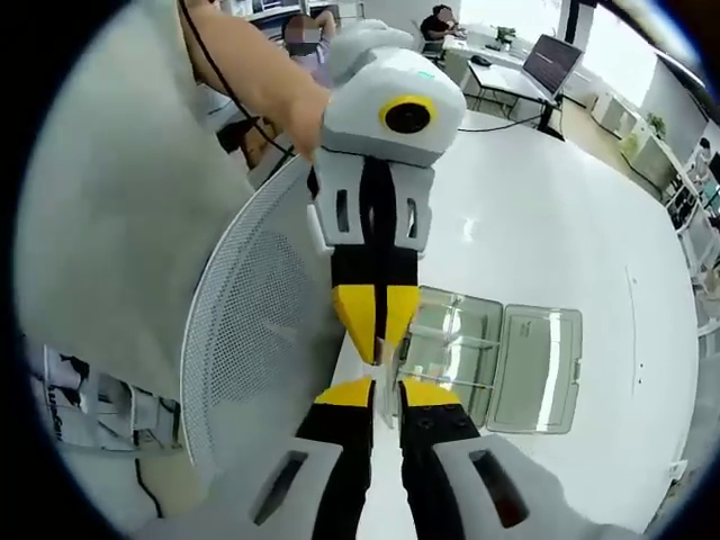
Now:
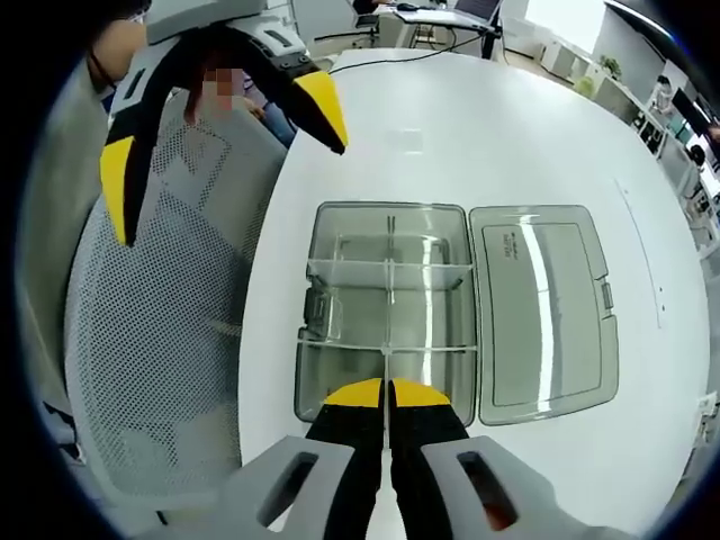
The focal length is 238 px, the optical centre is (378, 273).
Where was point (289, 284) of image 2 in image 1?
hidden
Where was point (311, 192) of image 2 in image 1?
hidden
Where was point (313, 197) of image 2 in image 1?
hidden
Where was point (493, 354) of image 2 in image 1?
[500, 392]
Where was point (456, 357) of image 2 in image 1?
[478, 390]
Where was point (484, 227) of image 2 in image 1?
[511, 316]
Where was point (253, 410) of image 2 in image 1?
hidden
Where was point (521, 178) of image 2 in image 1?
[547, 270]
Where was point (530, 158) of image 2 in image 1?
[558, 251]
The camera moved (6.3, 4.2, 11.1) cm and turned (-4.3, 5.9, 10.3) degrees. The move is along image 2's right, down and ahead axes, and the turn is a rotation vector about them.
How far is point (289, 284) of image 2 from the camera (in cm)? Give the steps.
Match in image 1: hidden, so can't triangulate
Estimated depth ≈ 20.9 cm
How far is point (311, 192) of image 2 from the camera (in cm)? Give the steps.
Match in image 1: hidden, so can't triangulate
Estimated depth ≈ 24.6 cm
